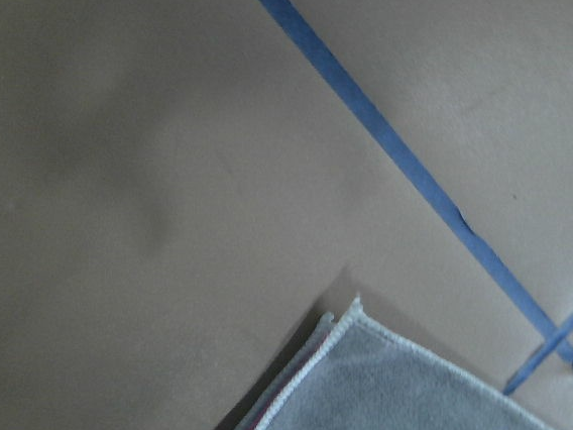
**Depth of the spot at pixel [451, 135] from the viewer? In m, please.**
approx. 0.236 meters

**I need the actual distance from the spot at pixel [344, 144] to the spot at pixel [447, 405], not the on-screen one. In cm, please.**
approx. 16.1 centimeters

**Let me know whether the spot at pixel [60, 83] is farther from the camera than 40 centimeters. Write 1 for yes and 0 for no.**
0

